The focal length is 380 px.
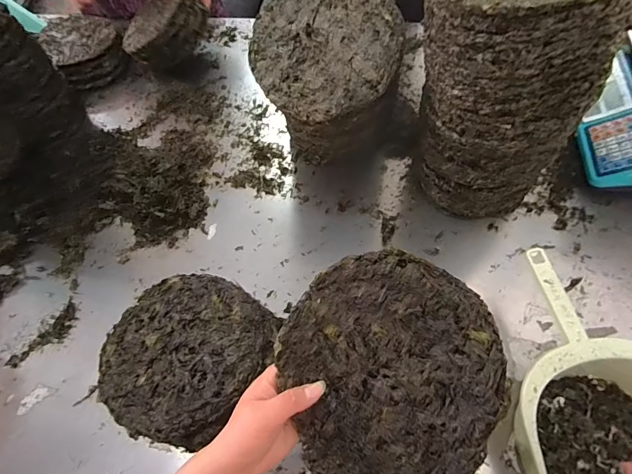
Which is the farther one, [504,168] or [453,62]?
[504,168]

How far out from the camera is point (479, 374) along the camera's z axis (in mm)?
317

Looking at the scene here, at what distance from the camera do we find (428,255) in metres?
0.64

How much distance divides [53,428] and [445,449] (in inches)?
21.37

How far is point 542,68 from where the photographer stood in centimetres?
37.6

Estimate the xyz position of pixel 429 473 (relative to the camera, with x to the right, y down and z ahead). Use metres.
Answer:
(0.095, 0.200, 0.318)

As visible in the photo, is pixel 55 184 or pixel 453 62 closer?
pixel 453 62

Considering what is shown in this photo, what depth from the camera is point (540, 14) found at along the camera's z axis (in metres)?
0.33

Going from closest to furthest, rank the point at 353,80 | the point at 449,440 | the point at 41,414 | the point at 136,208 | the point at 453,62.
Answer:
the point at 449,440, the point at 453,62, the point at 353,80, the point at 41,414, the point at 136,208

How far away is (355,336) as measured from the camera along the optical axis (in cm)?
34.1

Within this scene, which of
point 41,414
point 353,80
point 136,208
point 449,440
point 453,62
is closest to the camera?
point 449,440

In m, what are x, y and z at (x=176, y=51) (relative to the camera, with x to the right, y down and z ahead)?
(-0.308, -0.410, 0.831)

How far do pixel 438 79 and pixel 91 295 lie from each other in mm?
626

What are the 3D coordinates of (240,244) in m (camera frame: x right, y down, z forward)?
(-0.133, 0.013, 0.663)

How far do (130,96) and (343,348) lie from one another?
0.84 m

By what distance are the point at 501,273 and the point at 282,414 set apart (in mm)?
451

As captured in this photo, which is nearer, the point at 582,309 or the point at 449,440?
the point at 449,440

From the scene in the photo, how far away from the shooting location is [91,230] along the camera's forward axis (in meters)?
0.70

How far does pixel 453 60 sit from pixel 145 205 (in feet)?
1.83

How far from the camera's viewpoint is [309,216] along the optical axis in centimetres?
68.8

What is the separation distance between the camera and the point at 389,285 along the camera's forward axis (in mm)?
332

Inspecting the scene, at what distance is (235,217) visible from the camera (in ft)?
2.28

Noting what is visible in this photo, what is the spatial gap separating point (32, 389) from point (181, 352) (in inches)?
11.43
